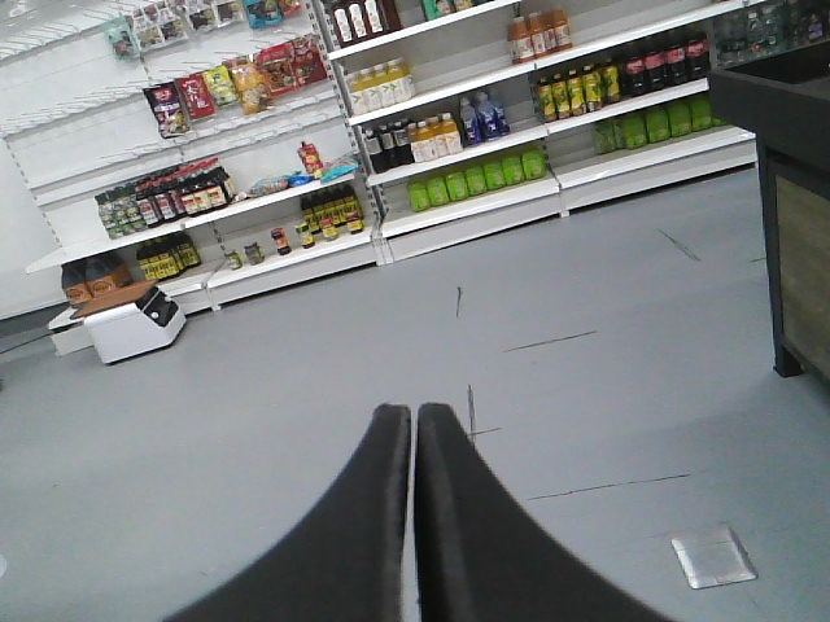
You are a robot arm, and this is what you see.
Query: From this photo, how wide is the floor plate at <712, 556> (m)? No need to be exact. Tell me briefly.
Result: The true width of the floor plate at <712, 556> is 0.12m.
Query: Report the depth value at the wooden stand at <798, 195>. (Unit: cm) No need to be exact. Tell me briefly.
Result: In camera coordinates, the wooden stand at <798, 195> has a depth of 128cm.
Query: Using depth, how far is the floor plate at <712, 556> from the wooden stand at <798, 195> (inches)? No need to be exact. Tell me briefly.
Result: The floor plate at <712, 556> and the wooden stand at <798, 195> are 28in apart.
